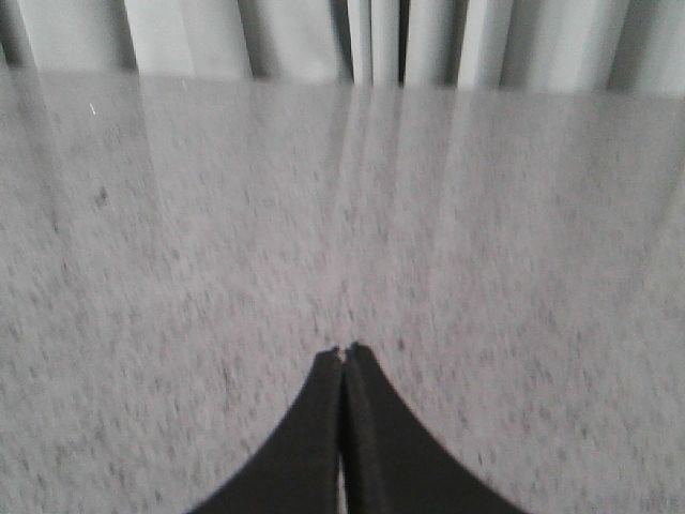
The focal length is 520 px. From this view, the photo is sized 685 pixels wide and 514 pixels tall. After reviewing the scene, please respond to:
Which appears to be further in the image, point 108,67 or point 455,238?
point 108,67

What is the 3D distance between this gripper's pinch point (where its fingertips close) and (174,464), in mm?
84

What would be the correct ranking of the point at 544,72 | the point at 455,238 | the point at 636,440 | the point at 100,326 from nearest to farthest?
the point at 636,440
the point at 100,326
the point at 455,238
the point at 544,72

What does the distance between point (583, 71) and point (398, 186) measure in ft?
1.105

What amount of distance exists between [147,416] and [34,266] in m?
0.120

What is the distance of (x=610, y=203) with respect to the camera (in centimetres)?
33.4

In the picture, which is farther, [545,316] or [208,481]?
[545,316]

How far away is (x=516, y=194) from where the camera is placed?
343 millimetres

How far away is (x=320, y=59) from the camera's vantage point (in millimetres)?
608

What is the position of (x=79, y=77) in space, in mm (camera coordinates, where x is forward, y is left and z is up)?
(565, 285, 180)

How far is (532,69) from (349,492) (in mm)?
567

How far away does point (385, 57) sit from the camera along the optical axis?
1.878 ft

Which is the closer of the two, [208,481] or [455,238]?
[208,481]

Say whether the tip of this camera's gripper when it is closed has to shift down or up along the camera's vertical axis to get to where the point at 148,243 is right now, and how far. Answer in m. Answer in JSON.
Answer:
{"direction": "up", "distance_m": 0.033}

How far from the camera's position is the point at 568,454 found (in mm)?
175

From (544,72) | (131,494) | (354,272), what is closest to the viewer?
(131,494)

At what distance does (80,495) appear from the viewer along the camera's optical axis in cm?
15.8

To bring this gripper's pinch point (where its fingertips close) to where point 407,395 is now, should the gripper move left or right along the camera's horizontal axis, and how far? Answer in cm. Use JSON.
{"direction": "right", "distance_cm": 2.2}

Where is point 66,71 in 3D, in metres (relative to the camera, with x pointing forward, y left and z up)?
(0.590, 0.312, 0.195)

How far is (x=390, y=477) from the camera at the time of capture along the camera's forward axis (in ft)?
0.222

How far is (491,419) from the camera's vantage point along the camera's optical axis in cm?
18.6

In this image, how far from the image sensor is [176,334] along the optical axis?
0.219 m

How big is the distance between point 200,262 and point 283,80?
42.2 centimetres

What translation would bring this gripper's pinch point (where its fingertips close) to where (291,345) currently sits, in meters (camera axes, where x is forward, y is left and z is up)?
(0.098, 0.023, -0.009)

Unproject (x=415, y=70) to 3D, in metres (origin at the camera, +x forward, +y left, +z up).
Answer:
(0.575, -0.076, 0.192)

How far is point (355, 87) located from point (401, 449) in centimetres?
53.6

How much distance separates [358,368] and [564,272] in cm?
19.8
